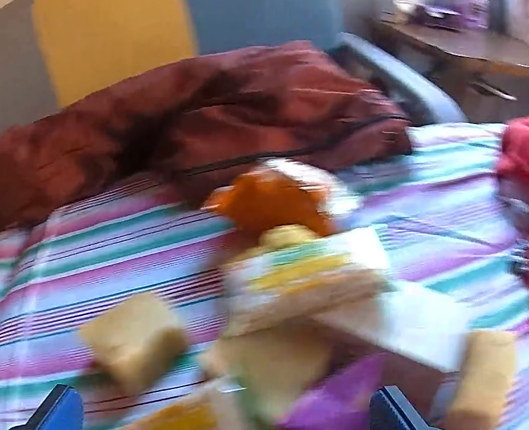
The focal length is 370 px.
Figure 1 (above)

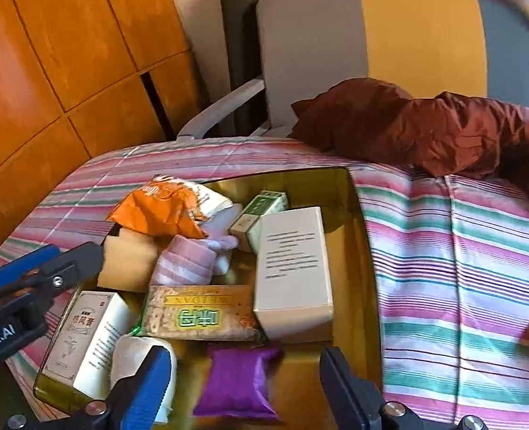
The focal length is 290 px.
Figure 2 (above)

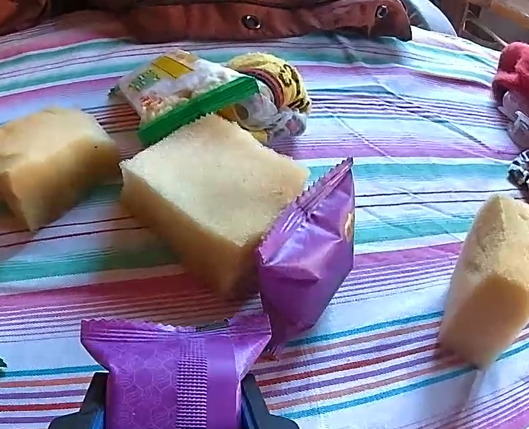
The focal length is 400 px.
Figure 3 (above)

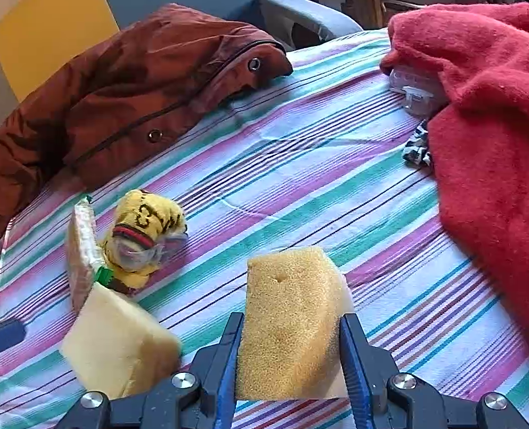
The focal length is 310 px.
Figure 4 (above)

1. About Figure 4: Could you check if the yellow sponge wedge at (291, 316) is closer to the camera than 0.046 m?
no
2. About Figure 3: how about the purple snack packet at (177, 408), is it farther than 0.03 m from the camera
yes
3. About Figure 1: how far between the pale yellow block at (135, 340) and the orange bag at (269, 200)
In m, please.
0.149
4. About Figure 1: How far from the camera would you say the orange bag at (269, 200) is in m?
0.295
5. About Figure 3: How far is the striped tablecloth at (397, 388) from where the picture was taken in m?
0.149
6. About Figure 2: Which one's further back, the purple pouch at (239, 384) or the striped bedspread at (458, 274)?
striped bedspread
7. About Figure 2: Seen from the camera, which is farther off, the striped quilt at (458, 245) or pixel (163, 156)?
pixel (163, 156)
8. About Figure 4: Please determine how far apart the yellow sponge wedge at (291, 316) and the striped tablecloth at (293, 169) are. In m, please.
0.164
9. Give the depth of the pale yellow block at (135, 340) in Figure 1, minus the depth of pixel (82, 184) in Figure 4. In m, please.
-0.109
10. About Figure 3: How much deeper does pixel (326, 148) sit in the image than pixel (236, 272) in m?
0.100
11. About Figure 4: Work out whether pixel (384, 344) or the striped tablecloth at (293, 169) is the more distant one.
striped tablecloth at (293, 169)
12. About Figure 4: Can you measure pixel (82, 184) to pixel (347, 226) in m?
0.302
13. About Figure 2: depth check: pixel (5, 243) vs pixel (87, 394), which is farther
pixel (5, 243)
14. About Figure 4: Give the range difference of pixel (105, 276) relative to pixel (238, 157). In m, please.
-0.078
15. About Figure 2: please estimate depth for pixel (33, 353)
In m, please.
0.248
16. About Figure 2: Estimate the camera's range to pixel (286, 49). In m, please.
0.884
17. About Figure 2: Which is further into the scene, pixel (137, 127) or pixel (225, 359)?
pixel (137, 127)
